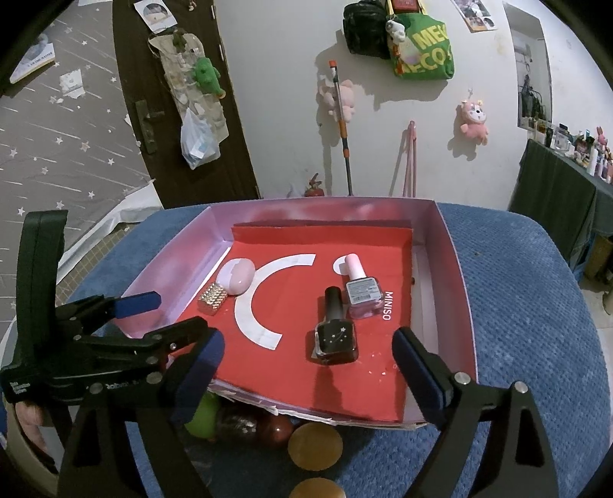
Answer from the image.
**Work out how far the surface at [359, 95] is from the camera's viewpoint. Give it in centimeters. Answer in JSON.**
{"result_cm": 101.9}

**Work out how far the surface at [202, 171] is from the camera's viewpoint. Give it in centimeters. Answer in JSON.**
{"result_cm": 108.1}

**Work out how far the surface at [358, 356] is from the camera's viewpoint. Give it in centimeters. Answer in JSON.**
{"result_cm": 18.9}

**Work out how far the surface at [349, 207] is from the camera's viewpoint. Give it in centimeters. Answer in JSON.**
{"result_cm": 27.5}

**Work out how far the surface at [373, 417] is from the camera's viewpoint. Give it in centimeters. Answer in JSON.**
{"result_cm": 14.4}

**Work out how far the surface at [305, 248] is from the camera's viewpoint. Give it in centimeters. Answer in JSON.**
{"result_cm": 31.3}

